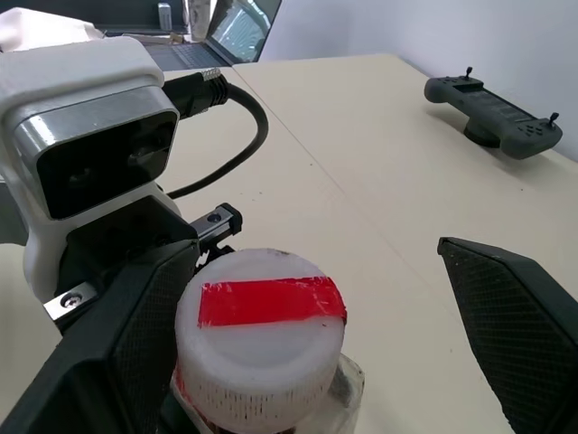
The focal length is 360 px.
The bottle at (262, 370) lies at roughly 3 inches from the camera.
